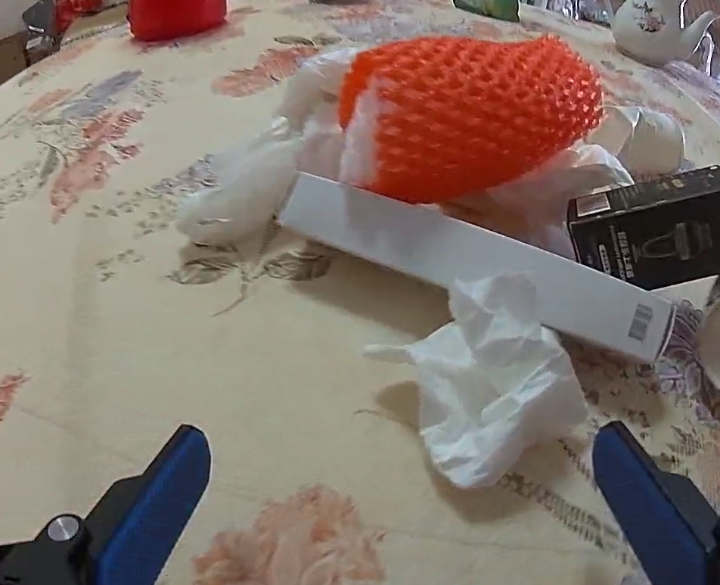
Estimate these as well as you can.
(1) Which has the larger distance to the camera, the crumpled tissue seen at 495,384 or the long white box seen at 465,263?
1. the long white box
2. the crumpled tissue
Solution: 1. the long white box
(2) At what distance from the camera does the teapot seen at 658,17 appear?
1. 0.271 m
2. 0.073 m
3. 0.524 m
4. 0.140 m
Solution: 3. 0.524 m
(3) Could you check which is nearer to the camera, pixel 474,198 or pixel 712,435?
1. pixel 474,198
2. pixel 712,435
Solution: 2. pixel 712,435
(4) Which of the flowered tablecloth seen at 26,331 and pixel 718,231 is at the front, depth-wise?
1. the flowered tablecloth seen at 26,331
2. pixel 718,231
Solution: 2. pixel 718,231
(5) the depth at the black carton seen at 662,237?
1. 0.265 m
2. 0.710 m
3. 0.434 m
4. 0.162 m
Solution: 4. 0.162 m
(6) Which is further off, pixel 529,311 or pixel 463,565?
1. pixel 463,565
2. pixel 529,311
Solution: 2. pixel 529,311
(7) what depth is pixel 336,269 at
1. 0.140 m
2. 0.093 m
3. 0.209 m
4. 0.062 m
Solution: 3. 0.209 m
